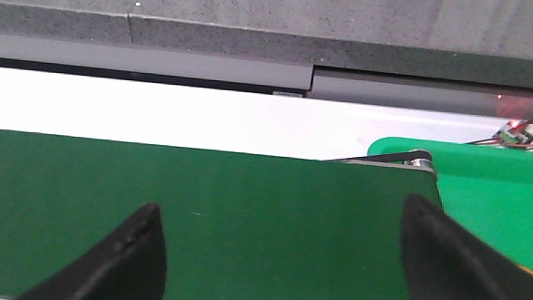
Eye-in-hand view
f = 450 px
How much farther forward along the tool axis is the green tray near x=511, y=196 than the fingertips?
Roughly 0.31 meters.

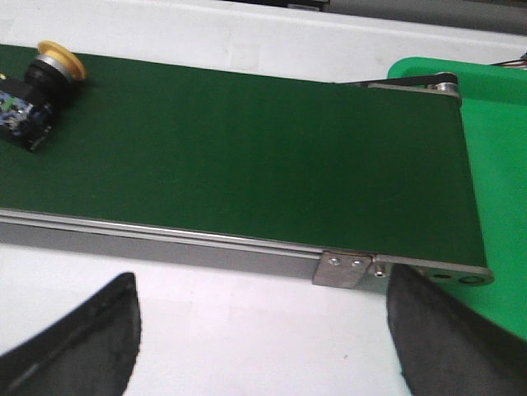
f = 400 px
How much farther forward along the tool axis is the green tray near x=492, y=91 than the fingertips?
Roughly 0.33 meters.

